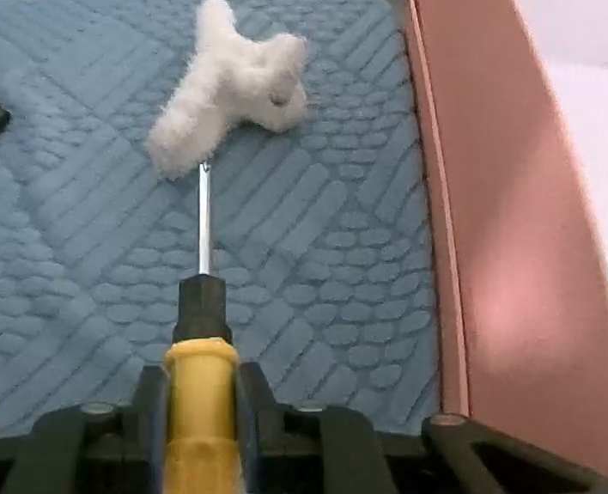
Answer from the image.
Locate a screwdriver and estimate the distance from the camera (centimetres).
(200, 385), 13 centimetres
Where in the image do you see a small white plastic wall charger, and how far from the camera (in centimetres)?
I can't spot any small white plastic wall charger.
